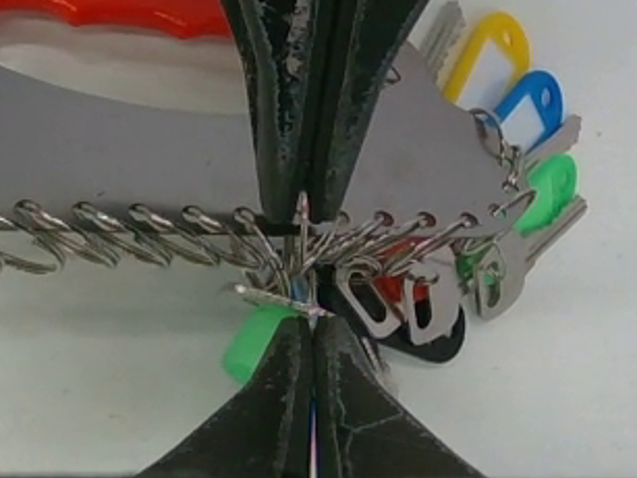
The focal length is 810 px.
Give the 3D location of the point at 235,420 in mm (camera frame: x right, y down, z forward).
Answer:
(-10, 21, 94)

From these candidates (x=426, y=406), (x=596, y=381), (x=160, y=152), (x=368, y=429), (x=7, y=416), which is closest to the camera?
(x=368, y=429)

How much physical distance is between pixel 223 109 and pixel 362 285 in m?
0.058

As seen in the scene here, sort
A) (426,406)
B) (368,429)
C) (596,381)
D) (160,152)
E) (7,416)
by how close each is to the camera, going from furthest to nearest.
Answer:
(596,381), (426,406), (7,416), (160,152), (368,429)

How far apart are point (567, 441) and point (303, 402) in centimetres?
15.2

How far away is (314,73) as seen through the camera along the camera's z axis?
0.389 ft

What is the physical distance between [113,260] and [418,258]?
6.5 centimetres

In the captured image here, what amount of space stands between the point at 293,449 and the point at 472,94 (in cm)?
16.7

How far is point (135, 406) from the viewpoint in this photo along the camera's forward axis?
188 mm

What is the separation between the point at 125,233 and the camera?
14.7cm

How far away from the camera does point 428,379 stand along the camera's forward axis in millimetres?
216

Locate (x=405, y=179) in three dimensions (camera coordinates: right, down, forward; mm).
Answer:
(19, -12, 172)

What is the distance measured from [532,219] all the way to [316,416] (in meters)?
0.146

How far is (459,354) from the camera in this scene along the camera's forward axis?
22.1 cm

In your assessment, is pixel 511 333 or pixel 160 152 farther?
pixel 511 333

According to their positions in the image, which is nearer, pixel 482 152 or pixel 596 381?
pixel 482 152

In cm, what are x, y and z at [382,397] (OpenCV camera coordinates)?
(0.8, 2.0, 10.3)

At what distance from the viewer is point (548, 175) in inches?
9.11

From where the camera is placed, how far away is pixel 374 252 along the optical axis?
170mm

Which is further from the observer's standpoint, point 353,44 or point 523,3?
point 523,3

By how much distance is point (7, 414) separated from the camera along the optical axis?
178 mm

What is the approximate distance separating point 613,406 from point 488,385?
43mm

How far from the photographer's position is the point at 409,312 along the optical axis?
0.201 meters
